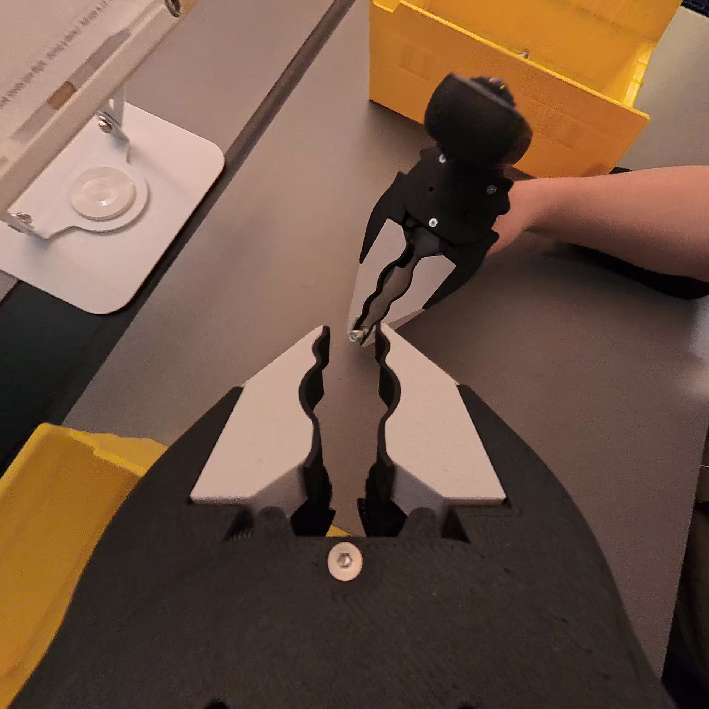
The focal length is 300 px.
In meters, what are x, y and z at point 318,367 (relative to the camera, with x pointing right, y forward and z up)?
(-0.013, 0.103, -0.005)

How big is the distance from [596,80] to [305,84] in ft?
1.263

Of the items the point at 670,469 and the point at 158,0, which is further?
the point at 670,469

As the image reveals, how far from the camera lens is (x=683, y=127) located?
0.398m

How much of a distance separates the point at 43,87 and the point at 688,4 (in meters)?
0.891

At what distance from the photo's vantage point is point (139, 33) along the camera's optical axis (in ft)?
0.615

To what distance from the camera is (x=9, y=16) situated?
15.4 cm

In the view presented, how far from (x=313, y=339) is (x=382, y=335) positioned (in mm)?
28

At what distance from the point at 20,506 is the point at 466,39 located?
0.489 metres

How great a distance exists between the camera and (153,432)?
0.272 metres

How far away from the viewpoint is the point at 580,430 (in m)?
0.302

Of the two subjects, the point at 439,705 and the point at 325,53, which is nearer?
the point at 439,705

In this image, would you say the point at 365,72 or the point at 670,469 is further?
the point at 365,72

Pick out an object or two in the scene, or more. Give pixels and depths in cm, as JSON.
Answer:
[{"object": "grey table", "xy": [230, 307], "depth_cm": 30.2}, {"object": "yellow bin", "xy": [565, 122], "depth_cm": 29.1}, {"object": "bolt", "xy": [356, 335], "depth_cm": 26.2}]

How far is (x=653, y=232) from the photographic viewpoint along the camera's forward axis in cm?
26.8

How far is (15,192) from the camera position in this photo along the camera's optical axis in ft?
0.548

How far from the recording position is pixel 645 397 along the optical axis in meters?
0.314

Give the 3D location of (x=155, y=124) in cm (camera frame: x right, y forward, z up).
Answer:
(-22.4, 33.5, 25.9)
